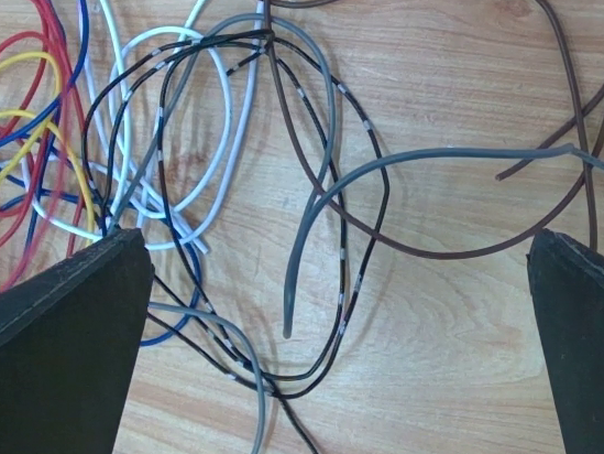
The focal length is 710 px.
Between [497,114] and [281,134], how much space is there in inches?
2.52

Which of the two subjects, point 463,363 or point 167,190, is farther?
point 167,190

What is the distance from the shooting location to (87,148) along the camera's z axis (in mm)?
234

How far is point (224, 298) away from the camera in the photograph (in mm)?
227

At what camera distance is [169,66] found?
22.2cm

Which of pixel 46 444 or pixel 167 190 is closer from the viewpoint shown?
pixel 46 444

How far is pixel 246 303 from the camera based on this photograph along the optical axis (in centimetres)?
22.5

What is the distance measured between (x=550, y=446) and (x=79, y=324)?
5.48 inches

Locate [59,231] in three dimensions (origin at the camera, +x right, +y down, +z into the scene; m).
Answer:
(-0.082, 0.001, 0.247)

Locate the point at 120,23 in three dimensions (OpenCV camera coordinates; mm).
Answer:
(-58, -66, 227)

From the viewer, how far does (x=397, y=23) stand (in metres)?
0.19

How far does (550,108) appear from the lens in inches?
7.20

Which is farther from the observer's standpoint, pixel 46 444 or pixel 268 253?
pixel 268 253

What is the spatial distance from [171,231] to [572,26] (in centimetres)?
13.3

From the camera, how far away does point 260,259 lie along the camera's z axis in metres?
0.22

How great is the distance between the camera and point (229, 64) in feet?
0.70
